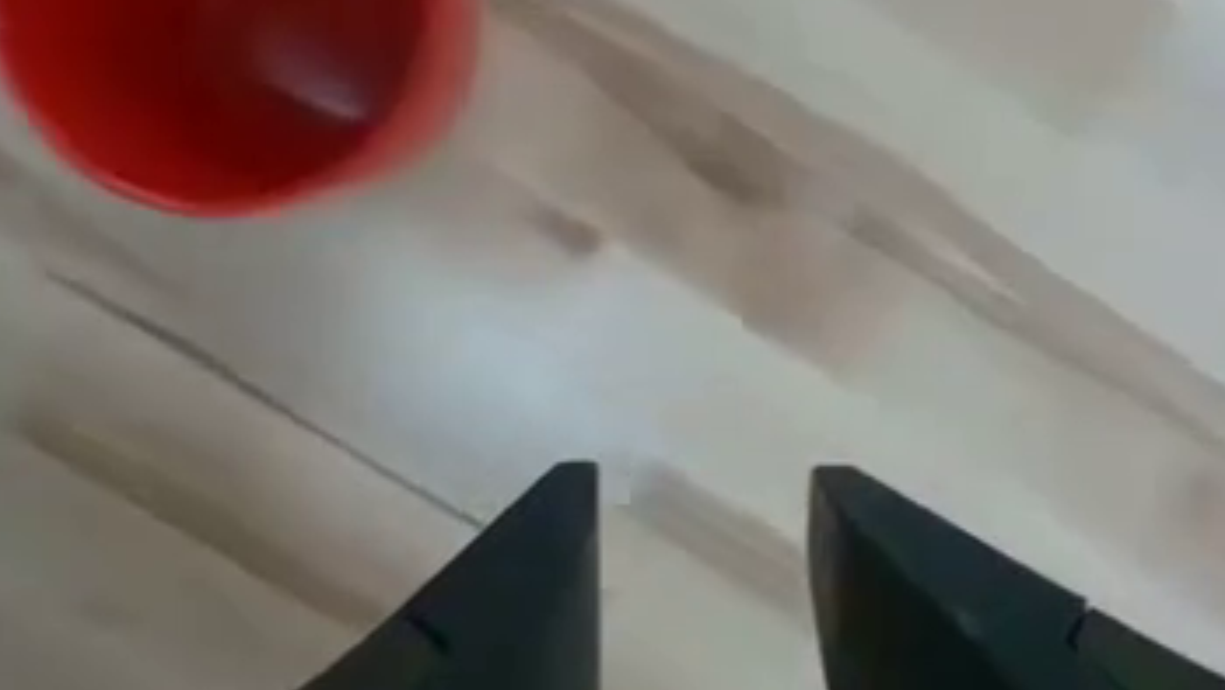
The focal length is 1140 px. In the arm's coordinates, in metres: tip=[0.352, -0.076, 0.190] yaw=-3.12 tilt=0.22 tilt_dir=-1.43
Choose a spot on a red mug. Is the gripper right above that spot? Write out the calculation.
Red mug: pixel (229, 1)
Spot straight below the gripper: (689, 288)
Gap right in the image ~ -0.117 m
Gap up in the image ~ 0.075 m
Image right, in the arm's axes = (cos(yaw), sin(yaw)) = (cos(-3.12), sin(-3.12)) = (-1.000, -0.022)
Image up, in the arm's axes = (-sin(yaw), cos(yaw)) = (0.022, -1.000)
Move = gap right * image right + gap up * image up = -0.117 * (-1.000, -0.022) + 0.075 * (0.022, -1.000) = (0.119, -0.072) m
New position = tip + move = (0.352, -0.076) + (0.119, -0.072) = (0.471, -0.148) m
Distance to move = sqrt(0.119**2 + (-0.072)**2) = 0.139 m
Lined up (within 0.02 m)? 0.139 >= 0.02, so no
